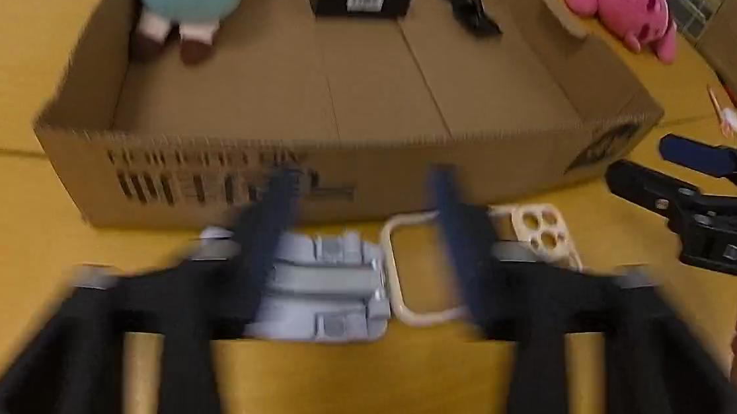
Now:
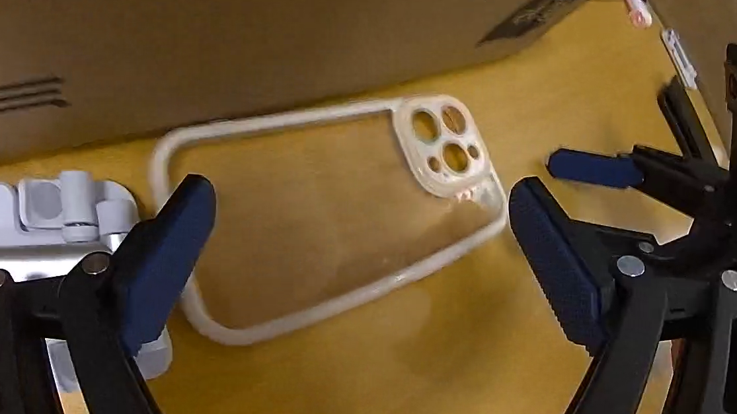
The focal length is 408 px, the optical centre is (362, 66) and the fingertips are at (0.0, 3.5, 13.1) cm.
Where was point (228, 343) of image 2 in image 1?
[412, 321]
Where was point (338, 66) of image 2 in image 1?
[482, 185]
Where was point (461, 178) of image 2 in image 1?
[551, 251]
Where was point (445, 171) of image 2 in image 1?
[541, 247]
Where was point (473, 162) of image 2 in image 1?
[559, 243]
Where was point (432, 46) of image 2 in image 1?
[535, 174]
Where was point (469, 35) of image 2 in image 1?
[559, 167]
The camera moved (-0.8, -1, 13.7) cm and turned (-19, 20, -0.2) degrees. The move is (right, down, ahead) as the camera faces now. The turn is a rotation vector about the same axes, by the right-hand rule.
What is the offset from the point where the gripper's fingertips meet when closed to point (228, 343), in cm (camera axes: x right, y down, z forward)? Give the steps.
In image 1: (412, 321)
Lens distortion: significant, but it mostly cancels in the depth
Without the rotation = (412, 321) rotated by (19, -20, 0.2) degrees = (269, 162)
Disparity in y = 162 − 343 = -181 px
Pixels from centre = 162 − 66 = 96 px
Depth = (focal length × move down − pixels from centre × move ahead) ÷ disparity = (408 × (-1) − 96 × 13.7) ÷ (-181) = (-408 − 1315.2) ÷ (-181) = -1723.2 ÷ (-181) = 9.5 cm
Right of the camera ≈ -4.0 cm
Down from the camera ≈ 8.1 cm
From the fingertips = (right, down, depth) − fingertips = (-4.0, 8.1, 9.5) − (0.0, 3.5, 13.1) = (-4.0, 4.6, -3.6) cm
Would closing now pinch that exact spot? no
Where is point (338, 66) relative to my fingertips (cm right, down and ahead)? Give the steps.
In image 1: (482, 185)
Lens distortion: too large to triangulate
Estimated depth ≈ 14.5 cm
Right of the camera = (x − centre x) × depth ÷ focal length = (338 − 362) × 14.5 ÷ 408 = -0.9 cm
Down from the camera = (y − centre y) × depth ÷ focal length = (66 − 66) × 14.5 ÷ 408 = 0.0 cm
From the fingertips = (right, down, depth) − fingertips = (-0.9, 0.0, 14.5) − (0.0, 3.5, 13.1) = (-0.9, -3.5, 1.4) cm
Would closing now pinch that exact spot? no
